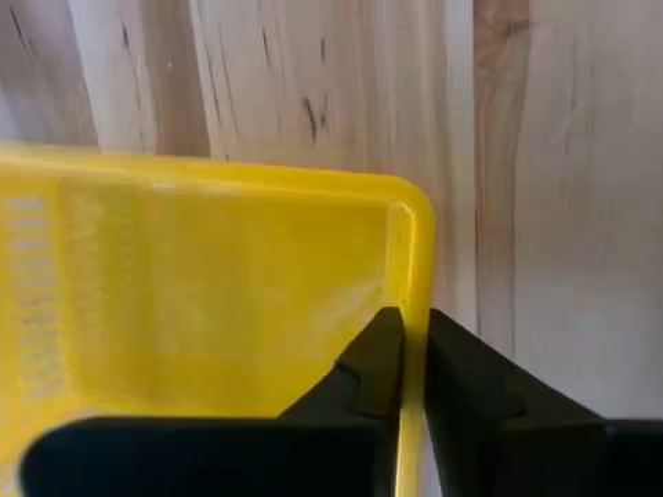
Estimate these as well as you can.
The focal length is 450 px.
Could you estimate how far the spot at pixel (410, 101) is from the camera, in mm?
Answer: roughly 134 mm
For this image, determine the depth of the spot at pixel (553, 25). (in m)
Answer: roughly 0.118 m
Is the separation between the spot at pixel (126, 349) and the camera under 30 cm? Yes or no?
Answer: yes
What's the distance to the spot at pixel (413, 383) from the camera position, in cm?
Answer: roughly 9.2 cm
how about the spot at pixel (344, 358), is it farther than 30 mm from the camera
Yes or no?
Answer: yes
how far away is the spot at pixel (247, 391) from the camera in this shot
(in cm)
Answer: roughly 17.3 cm
